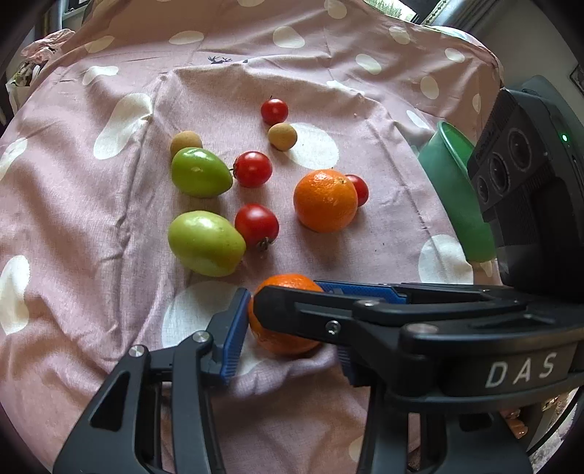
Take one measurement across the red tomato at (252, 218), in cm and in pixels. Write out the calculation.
Real size ≈ 2.9 cm
Endpoints: (244, 205), (269, 244)
Size in the image = sqrt((269 - 244)^2 + (244 - 205)^2) = 46 px
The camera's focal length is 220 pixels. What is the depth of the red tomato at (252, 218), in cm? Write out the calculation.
Distance from the camera = focal length * real size / size in the image = 220 * 2.9 / 46 = 13.9 cm
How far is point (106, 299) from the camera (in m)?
0.077
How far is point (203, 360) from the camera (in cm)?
6.8
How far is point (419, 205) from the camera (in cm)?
20.0
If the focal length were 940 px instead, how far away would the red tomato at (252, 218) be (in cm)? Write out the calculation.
Distance from the camera = focal length * real size / size in the image = 940 * 2.9 / 46 = 59.3 cm
